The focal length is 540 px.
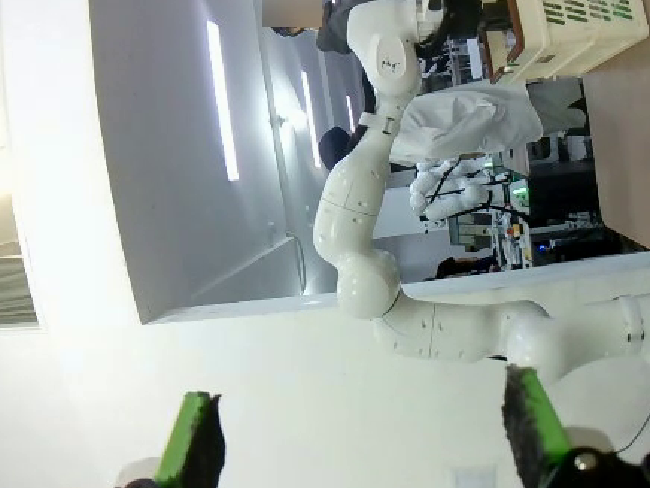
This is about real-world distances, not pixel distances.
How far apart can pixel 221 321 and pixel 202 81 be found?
5.133ft

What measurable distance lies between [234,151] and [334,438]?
6.387 feet

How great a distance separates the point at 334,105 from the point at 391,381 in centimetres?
416.8

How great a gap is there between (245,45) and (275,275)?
164.3 centimetres

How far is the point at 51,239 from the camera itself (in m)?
2.166

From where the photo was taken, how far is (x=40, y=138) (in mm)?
2115

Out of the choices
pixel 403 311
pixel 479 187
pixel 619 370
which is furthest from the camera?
pixel 479 187

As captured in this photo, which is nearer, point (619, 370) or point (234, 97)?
point (619, 370)

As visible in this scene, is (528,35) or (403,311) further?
(403,311)

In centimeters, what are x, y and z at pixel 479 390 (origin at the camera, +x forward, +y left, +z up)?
(193.8, -58.5, -56.2)

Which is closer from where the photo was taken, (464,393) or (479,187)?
(464,393)

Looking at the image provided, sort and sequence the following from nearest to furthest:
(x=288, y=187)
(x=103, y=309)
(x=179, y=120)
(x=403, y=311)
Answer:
(x=403, y=311)
(x=103, y=309)
(x=179, y=120)
(x=288, y=187)

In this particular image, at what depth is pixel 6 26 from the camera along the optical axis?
6.792 ft

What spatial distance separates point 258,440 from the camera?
211.7 centimetres

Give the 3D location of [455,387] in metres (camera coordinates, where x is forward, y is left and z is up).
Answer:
(1.954, -0.493, -0.549)

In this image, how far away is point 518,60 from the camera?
76.9 cm

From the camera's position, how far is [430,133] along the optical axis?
6.149 feet

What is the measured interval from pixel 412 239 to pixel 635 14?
193.87 inches

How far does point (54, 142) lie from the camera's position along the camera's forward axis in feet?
6.917

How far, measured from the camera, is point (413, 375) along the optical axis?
197.7 cm

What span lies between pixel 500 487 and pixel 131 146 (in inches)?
85.19

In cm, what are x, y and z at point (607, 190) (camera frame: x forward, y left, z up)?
(97.9, -57.2, 10.9)

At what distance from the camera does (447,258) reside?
5.034 metres
